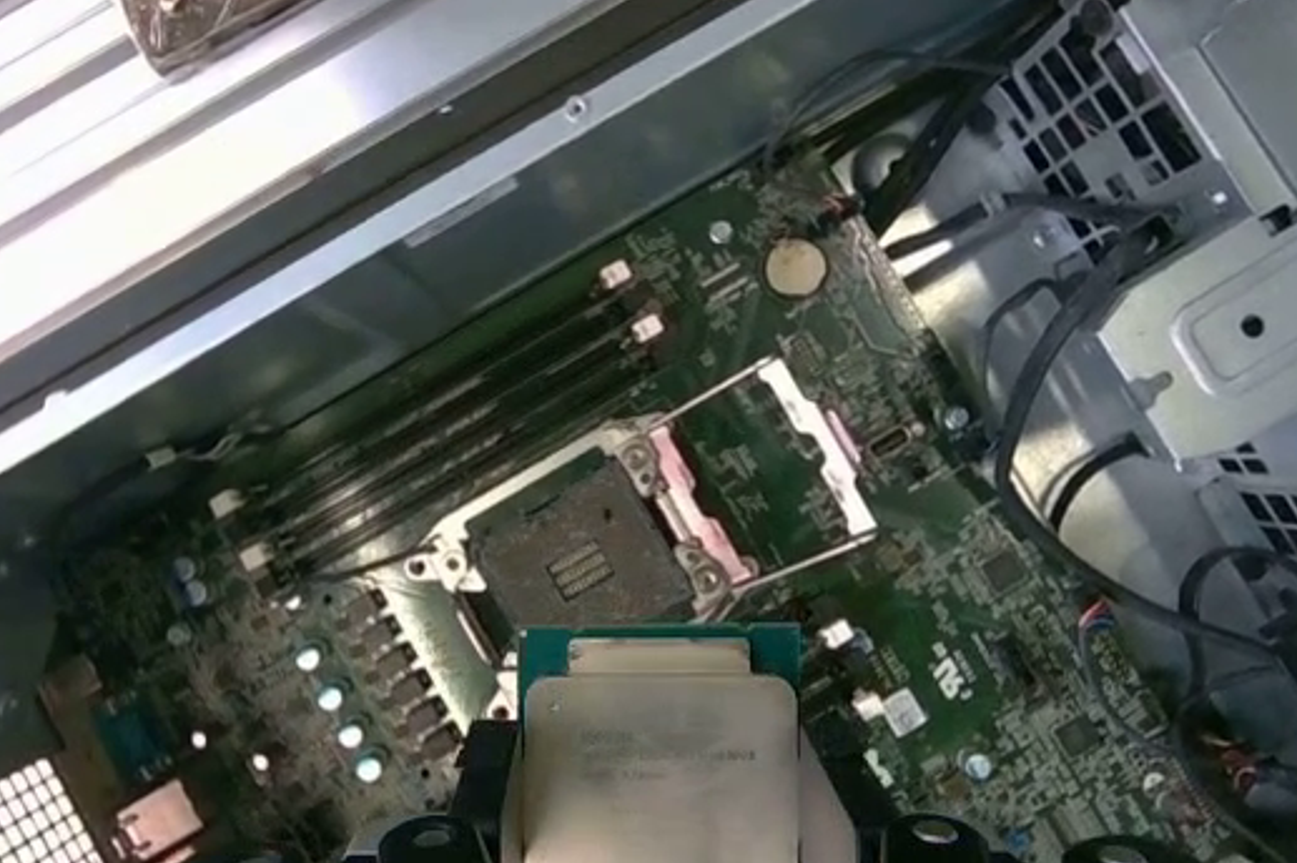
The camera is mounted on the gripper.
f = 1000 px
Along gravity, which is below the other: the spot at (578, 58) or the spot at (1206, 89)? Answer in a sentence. Of the spot at (578, 58) and the spot at (1206, 89), the spot at (1206, 89) is lower.
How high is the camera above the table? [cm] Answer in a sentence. The lens's height over the table is 35.4 centimetres.
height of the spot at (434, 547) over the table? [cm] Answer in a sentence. The spot at (434, 547) is 2.1 centimetres above the table.
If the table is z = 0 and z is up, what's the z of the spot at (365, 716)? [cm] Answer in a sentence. The spot at (365, 716) is 1.9 centimetres above the table.
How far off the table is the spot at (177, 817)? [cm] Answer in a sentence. The spot at (177, 817) is 4.7 centimetres above the table.
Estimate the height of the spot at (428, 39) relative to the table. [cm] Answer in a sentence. Relative to the table, the height of the spot at (428, 39) is 0.0 centimetres.
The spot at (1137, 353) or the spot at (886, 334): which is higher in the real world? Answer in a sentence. Of the spot at (1137, 353) and the spot at (886, 334), the spot at (1137, 353) is higher.
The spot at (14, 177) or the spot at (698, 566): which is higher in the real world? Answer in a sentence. The one that's higher is the spot at (698, 566).
